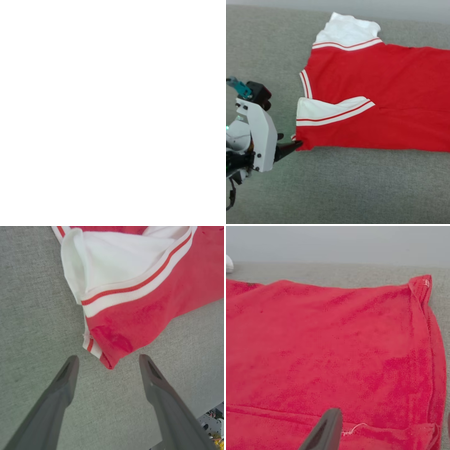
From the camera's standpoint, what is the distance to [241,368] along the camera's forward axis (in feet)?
0.811

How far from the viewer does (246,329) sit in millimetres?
283

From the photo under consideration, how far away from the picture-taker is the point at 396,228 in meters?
0.480

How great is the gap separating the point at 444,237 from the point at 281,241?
0.321 m

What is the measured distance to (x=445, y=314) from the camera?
0.789 ft

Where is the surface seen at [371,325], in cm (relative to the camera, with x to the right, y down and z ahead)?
(3.0, -1.1, 24.7)

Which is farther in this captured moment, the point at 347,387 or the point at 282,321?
the point at 282,321

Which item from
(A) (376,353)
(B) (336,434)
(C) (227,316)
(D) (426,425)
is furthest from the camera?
(C) (227,316)

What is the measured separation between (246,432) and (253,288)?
176 mm

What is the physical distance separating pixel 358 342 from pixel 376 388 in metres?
0.052

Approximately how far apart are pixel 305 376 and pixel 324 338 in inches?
1.69

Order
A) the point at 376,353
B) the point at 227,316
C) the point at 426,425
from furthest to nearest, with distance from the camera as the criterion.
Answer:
the point at 227,316, the point at 376,353, the point at 426,425

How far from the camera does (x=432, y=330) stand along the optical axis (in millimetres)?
224

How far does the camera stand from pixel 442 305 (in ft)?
0.821

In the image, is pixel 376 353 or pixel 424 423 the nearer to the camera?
pixel 424 423

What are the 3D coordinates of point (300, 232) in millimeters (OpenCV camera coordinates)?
(-68, -199, 561)

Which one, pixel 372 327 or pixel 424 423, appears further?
pixel 372 327

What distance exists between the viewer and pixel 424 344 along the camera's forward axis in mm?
206

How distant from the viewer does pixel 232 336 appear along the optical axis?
0.920 feet

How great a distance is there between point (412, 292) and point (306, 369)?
11.9cm

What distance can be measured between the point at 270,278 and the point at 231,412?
7.31 inches

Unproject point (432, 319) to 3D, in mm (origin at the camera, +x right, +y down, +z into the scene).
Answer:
(83, -16, 233)

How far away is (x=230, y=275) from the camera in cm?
38.2
